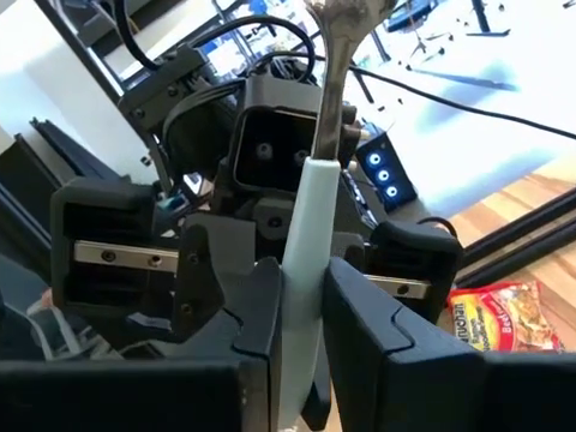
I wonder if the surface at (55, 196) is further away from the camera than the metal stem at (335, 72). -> yes
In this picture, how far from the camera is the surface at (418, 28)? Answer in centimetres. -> around 431.5 centimetres
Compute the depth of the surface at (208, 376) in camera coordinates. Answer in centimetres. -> around 3.4 centimetres
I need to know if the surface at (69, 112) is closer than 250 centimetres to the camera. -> no
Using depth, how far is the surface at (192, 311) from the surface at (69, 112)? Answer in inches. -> around 147.4 inches
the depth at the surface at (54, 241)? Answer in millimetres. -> around 155 millimetres
